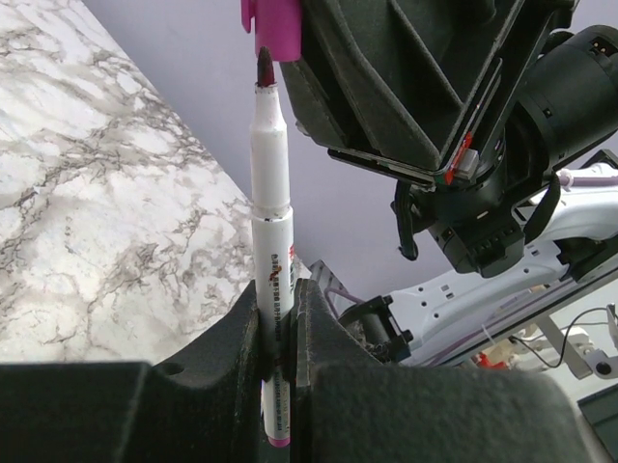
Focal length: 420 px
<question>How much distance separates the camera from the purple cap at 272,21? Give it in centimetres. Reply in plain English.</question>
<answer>I'd say 9.3 centimeters.</answer>
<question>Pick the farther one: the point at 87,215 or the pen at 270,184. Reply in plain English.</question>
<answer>the point at 87,215</answer>
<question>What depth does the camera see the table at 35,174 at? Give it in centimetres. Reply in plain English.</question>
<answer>Approximately 38.3 centimeters.</answer>
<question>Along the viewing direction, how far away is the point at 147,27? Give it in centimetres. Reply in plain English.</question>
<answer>Roughly 70.8 centimeters.</answer>
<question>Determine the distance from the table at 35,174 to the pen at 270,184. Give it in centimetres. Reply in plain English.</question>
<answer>It comes to 38.4 centimeters.</answer>
